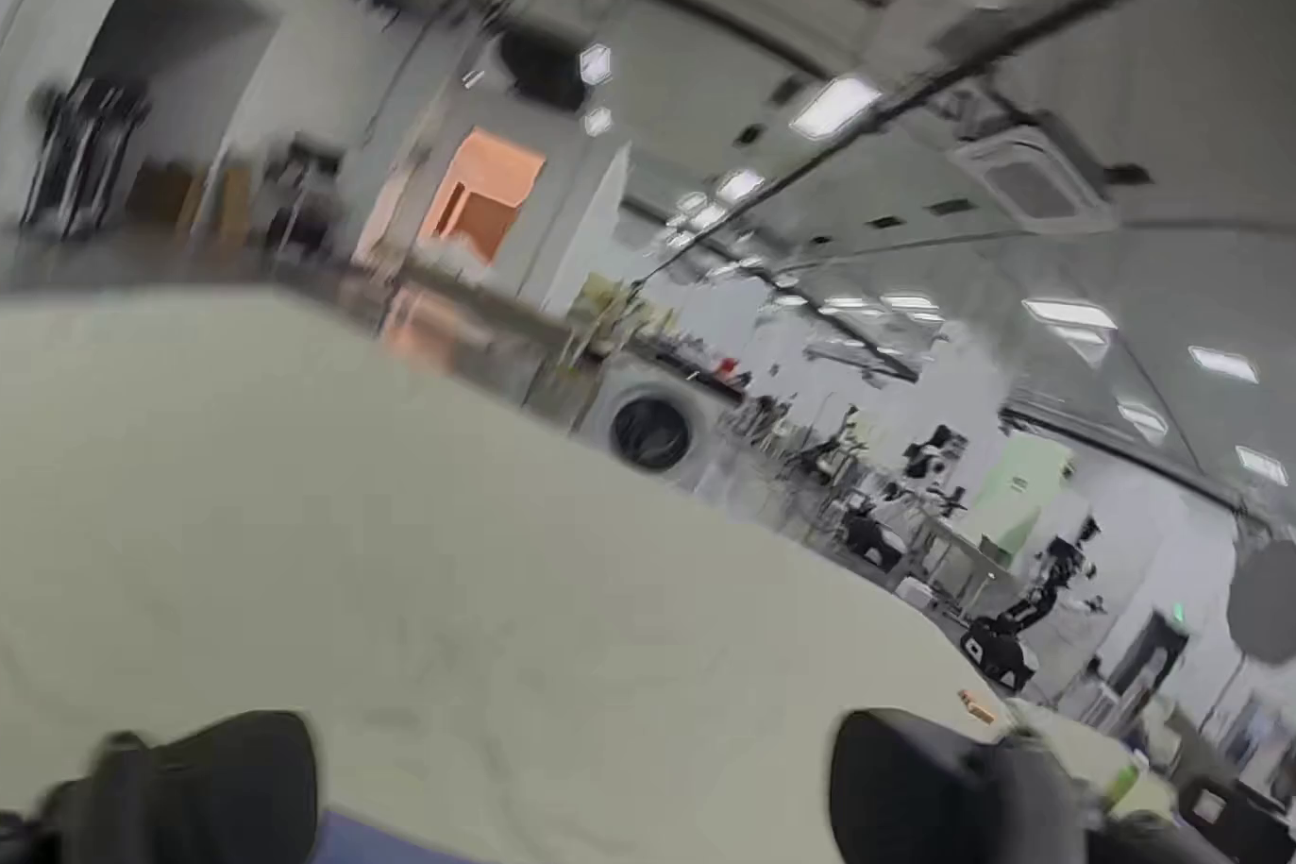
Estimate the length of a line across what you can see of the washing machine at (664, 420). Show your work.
True size: about 60.8 cm
Edges: (597, 389), (721, 446)
Size in pixels = sqrt((721 - 597)^2 + (446 - 389)^2) = 136 px
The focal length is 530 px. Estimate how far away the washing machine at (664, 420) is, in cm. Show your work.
Distance from the camera = focal length * true size / size in pixels = 530 * 60.8 / 136 = 236.9 cm
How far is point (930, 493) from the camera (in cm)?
470.8
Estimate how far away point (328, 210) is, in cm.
553.9
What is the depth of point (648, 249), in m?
8.683
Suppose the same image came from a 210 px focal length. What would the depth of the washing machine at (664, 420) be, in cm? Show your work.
Distance from the camera = focal length * true size / size in pixels = 210 * 60.8 / 136 = 93.9 cm
